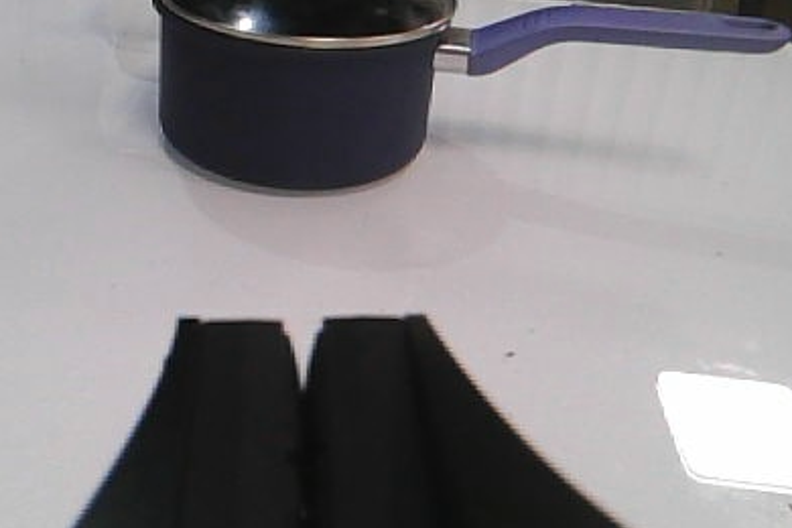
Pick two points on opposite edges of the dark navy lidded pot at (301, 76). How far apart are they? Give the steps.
True size ≈ 33.3 cm
Edges: (161, 42), (786, 42)
Apparent size = 786 - 161 = 625 px
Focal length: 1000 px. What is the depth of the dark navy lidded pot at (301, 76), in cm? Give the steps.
Depth = focal length × true size / apparent size = 1000 × 33.3 / 625 = 53.3 cm
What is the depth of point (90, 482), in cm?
34.8
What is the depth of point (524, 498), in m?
0.081
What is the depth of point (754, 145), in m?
0.652
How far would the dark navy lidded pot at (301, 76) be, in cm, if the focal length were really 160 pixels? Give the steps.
Depth = focal length × true size / apparent size = 160 × 33.3 / 625 = 8.5 cm
